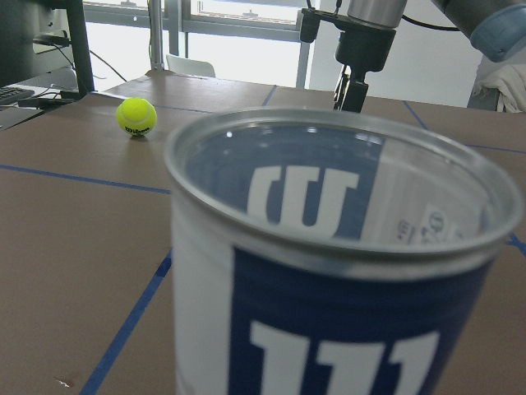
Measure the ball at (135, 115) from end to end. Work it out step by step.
True size: about 6.7 cm
Edges: (122, 102), (150, 130)
Size in the image = sqrt((150 - 122)^2 + (130 - 102)^2) = 40 px
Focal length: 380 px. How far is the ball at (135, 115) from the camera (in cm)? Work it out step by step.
Depth = focal length * true size / size in the image = 380 * 6.7 / 40 = 63.6 cm
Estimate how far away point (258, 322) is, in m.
0.158
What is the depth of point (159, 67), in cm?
120.8
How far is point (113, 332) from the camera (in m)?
0.301
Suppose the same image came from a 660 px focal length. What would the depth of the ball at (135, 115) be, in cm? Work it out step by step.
Depth = focal length * true size / size in the image = 660 * 6.7 / 40 = 110.5 cm
